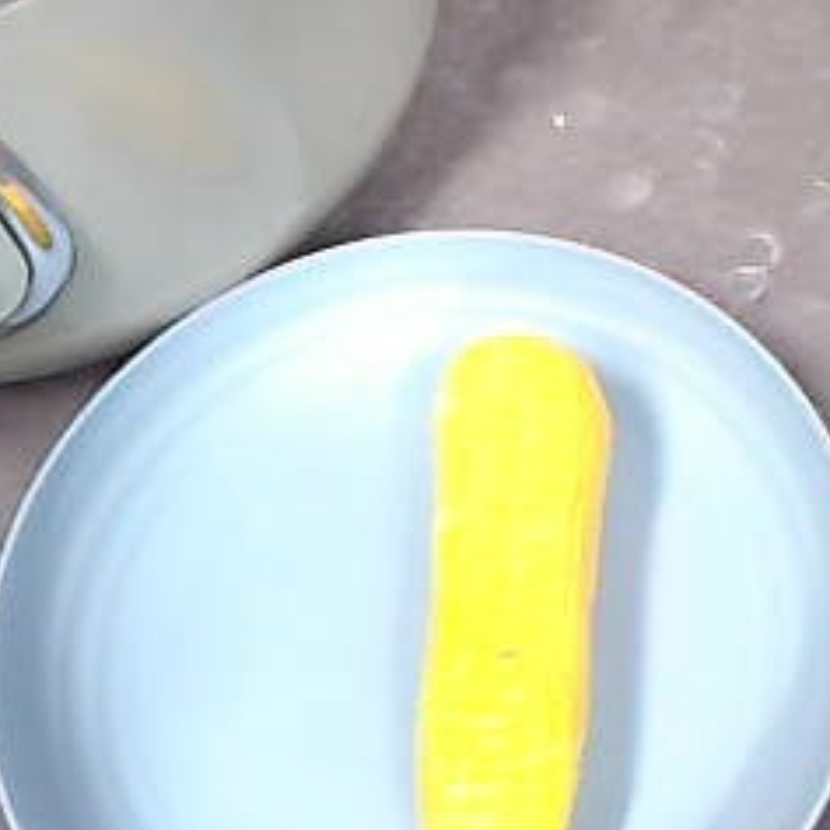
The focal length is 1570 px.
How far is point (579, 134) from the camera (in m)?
0.452
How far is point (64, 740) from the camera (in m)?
0.358
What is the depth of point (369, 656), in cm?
36.5
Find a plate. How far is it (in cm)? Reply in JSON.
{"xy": [166, 681], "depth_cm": 37.0}
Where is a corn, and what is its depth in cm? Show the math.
Position in the image: (516, 621)
Edges: (430, 626), (595, 635)
Size in pixels = √((595 − 430)² + (635 − 626)²) = 165 px
Actual size ≈ 3.5 cm
Depth = focal length × actual size ÷ size in pixels = 1570 × 3.5 ÷ 165 = 33.3 cm
